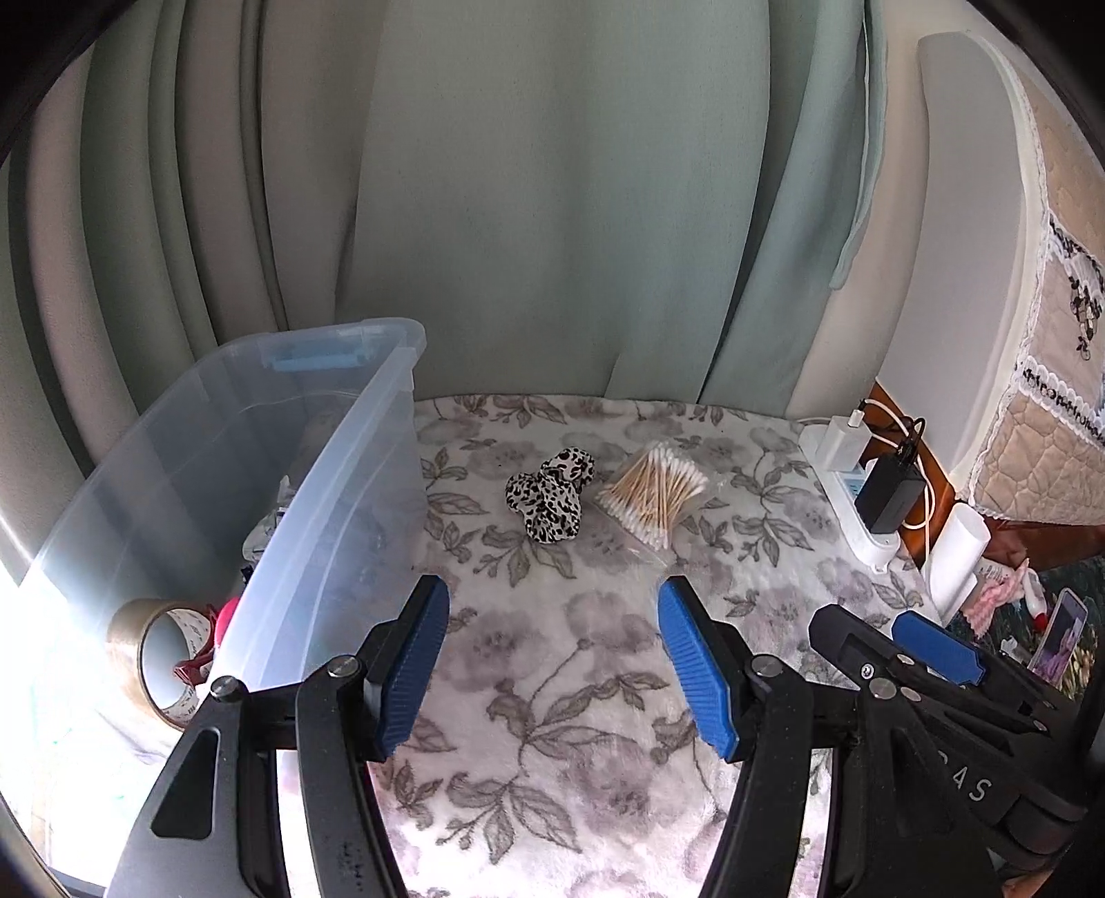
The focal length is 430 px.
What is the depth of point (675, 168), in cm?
26.3
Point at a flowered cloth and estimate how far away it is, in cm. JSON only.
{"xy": [574, 664], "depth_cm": 25.4}
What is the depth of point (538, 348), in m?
0.42
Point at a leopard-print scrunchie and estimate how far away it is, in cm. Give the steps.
Pixel: (551, 496)
Edge pixels: (541, 464), (578, 533)
Apparent size = √((578 - 541)² + (533 - 464)²) = 78 px
Actual size ≈ 5.9 cm
Depth = focal length · actual size / apparent size = 430 · 5.9 / 78 = 32.5 cm
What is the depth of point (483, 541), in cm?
32.9
